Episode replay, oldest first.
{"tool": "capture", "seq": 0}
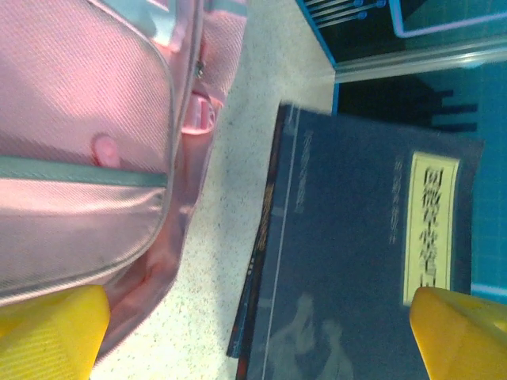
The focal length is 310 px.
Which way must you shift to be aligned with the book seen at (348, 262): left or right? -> right
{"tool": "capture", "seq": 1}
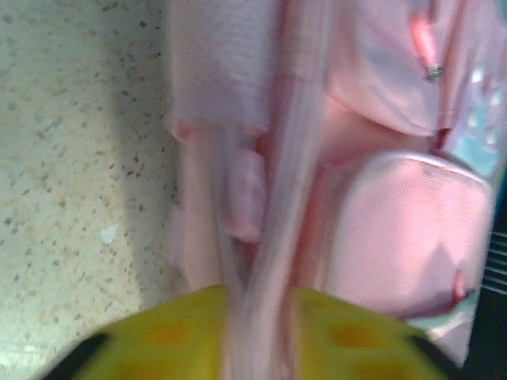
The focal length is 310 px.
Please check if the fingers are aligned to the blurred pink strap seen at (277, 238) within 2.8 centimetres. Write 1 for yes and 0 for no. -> 1
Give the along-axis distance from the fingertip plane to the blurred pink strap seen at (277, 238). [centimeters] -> 1.9 centimetres
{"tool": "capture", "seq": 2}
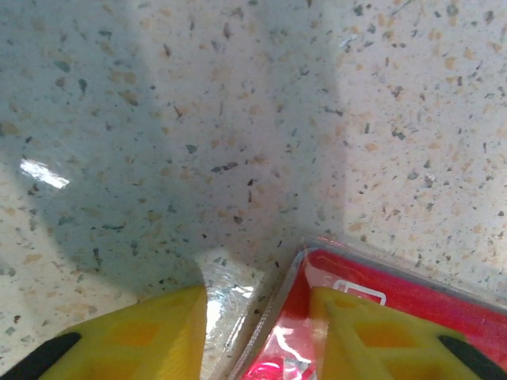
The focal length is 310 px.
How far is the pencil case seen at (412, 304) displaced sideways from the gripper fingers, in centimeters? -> right: 5.4 centimetres
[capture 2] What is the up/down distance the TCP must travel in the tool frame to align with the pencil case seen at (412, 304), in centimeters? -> down: 1.1 centimetres
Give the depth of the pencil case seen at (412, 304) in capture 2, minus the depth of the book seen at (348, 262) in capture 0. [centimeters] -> -6.9 centimetres
